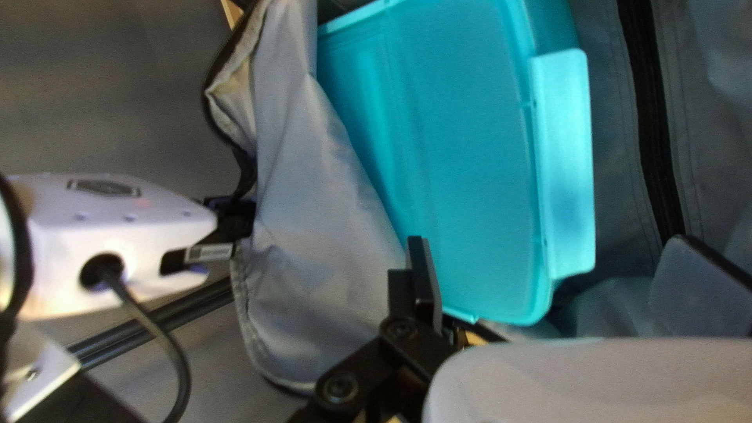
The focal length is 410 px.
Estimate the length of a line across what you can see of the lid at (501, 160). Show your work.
Actual size ≈ 13.1 cm
Edges: (363, 165), (591, 157)
Size in the image = √((591 - 363)² + (165 - 157)²) = 228 px
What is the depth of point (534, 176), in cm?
20.0
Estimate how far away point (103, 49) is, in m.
0.645
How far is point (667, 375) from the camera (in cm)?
7.2
